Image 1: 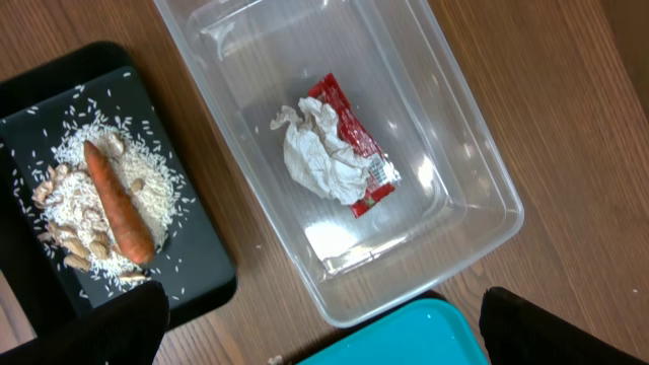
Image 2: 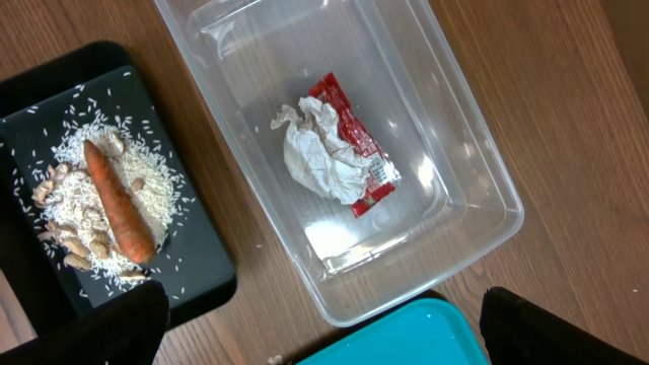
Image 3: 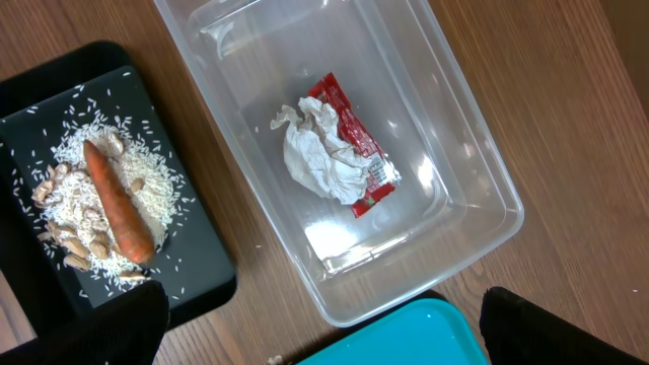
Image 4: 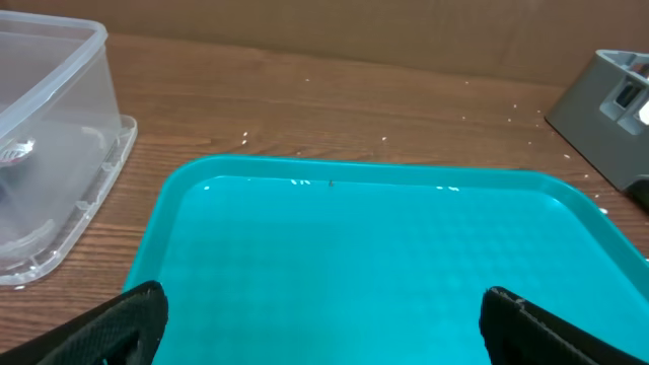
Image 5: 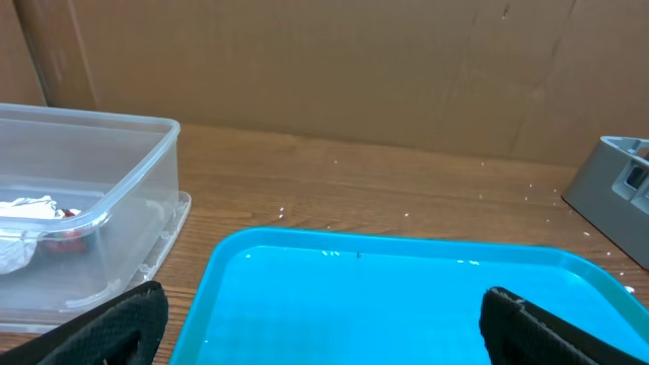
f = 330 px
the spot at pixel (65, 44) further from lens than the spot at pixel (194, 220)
Yep.

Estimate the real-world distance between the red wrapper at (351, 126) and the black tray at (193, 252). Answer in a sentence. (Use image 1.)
The straight-line distance between the red wrapper at (351, 126) and the black tray at (193, 252) is 21.1 cm.

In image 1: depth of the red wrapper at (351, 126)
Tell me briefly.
The red wrapper at (351, 126) sits 29.5 cm from the camera.

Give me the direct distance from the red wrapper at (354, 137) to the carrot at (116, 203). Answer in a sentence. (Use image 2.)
A string stretched from the red wrapper at (354, 137) to the carrot at (116, 203) would measure 23.5 cm.

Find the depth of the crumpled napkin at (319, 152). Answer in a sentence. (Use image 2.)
Looking through the camera, the crumpled napkin at (319, 152) is about 29.2 cm away.

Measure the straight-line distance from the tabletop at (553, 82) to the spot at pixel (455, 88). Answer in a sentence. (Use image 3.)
The direct distance between the tabletop at (553, 82) and the spot at pixel (455, 88) works out to 19.9 cm.

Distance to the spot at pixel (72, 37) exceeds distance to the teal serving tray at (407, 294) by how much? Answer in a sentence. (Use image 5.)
Along the depth axis, the spot at pixel (72, 37) lies beyond the teal serving tray at (407, 294) by 24.1 cm.

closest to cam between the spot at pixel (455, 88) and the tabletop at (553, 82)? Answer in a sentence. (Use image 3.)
Of the spot at pixel (455, 88) and the tabletop at (553, 82), the lower depth value goes to the spot at pixel (455, 88).

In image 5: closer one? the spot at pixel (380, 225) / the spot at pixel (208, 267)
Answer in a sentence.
Comparing how far the spot at pixel (380, 225) and the spot at pixel (208, 267) are from the camera, the nearer is the spot at pixel (208, 267).

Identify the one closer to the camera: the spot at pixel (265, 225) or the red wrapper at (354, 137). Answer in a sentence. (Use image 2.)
Between the spot at pixel (265, 225) and the red wrapper at (354, 137), the one more in the foreground is the red wrapper at (354, 137).

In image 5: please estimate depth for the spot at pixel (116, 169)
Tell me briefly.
The depth of the spot at pixel (116, 169) is 38.5 cm.

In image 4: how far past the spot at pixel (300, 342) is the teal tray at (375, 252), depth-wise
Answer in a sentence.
The difference in camera distance, the teal tray at (375, 252) minus the spot at pixel (300, 342), is 5.8 cm.

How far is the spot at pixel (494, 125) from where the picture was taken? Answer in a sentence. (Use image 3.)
The estimated depth of the spot at pixel (494, 125) from the camera is 37.5 cm.

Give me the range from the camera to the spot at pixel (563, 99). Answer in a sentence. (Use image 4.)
The camera sees the spot at pixel (563, 99) at a depth of 46.0 cm.

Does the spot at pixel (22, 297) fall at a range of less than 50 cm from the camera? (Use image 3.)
Yep.

